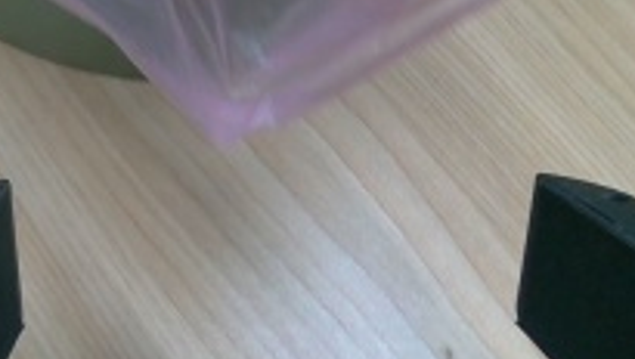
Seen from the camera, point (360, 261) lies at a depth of 17.5 centimetres.
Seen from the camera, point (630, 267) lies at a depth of 8.1 centimetres.
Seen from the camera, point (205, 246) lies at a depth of 16.1 centimetres.
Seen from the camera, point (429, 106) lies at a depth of 20.5 centimetres.
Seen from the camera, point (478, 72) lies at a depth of 21.8 centimetres.
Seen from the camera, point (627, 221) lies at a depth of 8.6 centimetres.
